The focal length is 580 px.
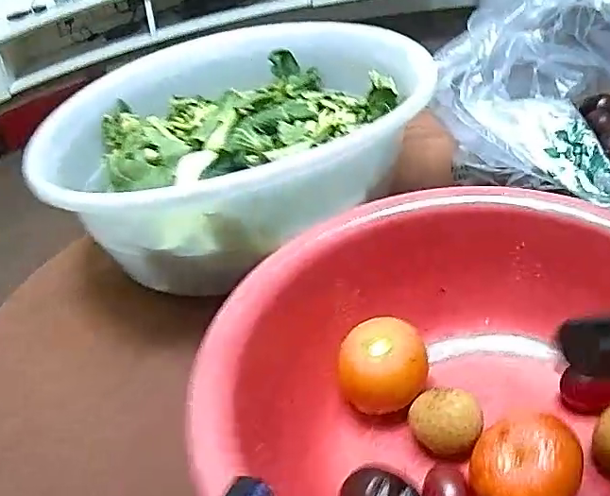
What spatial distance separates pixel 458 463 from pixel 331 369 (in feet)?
0.202

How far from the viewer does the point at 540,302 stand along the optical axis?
23.4 cm

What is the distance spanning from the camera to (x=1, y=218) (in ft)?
4.909

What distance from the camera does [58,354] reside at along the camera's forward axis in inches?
11.63

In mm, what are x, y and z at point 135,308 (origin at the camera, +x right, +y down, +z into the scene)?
(-95, 30, 314)

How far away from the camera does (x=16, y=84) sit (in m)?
1.657

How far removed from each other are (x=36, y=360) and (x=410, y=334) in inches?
8.20

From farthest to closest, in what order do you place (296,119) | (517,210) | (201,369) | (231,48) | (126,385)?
(231,48) > (296,119) > (126,385) > (517,210) > (201,369)

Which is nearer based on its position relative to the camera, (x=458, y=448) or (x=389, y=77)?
(x=458, y=448)

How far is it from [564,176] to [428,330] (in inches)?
3.79

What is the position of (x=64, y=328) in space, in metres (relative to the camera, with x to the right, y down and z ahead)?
(-0.140, 0.040, 0.312)

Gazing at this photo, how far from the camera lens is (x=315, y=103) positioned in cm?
35.2

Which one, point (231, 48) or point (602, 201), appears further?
point (231, 48)

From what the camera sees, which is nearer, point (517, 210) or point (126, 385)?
point (517, 210)

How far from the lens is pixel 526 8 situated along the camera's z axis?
30.0cm

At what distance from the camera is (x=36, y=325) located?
32.1 centimetres

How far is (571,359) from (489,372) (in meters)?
0.084

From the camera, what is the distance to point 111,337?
299 mm

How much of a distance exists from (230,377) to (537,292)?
0.443 feet

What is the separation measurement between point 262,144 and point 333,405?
141 millimetres

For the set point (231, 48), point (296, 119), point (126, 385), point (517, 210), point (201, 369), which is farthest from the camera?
point (231, 48)

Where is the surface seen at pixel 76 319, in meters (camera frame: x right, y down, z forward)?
(-0.133, 0.036, 0.316)

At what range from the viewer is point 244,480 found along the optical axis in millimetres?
113
